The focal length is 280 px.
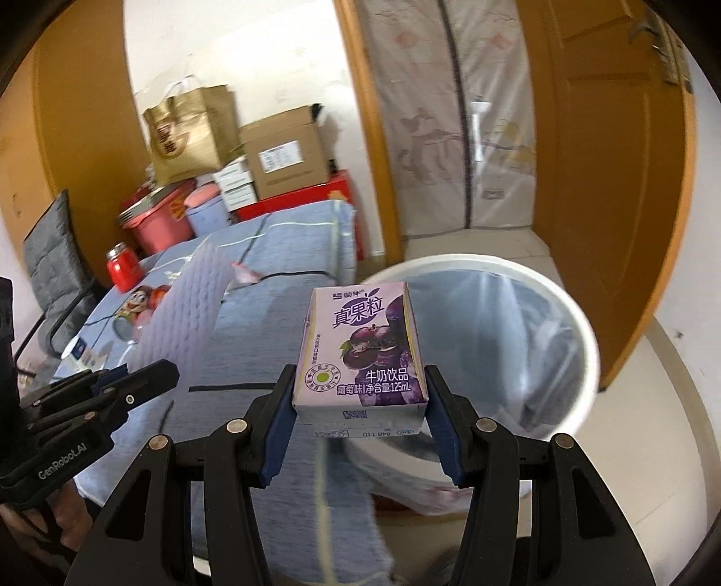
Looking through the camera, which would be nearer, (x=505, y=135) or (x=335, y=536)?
(x=335, y=536)

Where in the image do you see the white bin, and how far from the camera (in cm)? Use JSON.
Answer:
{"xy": [532, 343], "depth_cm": 25.8}

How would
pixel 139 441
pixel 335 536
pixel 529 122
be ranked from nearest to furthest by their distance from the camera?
pixel 335 536, pixel 139 441, pixel 529 122

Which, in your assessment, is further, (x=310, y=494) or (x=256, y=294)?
(x=256, y=294)

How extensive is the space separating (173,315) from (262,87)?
1011 millimetres

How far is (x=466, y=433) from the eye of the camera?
7.3 centimetres

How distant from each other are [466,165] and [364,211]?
0.588m

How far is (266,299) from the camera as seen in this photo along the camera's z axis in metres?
0.303

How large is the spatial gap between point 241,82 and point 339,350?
111.5 cm

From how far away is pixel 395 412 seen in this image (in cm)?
9.6

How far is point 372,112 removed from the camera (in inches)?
31.33

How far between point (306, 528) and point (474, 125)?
1420 mm

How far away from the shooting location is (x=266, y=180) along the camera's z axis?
2.651 ft

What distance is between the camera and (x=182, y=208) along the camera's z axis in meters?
0.872

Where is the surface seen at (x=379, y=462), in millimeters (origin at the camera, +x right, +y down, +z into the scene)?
(13, 97, 150)

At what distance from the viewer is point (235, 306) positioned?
311mm

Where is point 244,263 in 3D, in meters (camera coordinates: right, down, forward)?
(-0.175, -0.062, 0.398)

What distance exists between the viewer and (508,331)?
0.942 ft
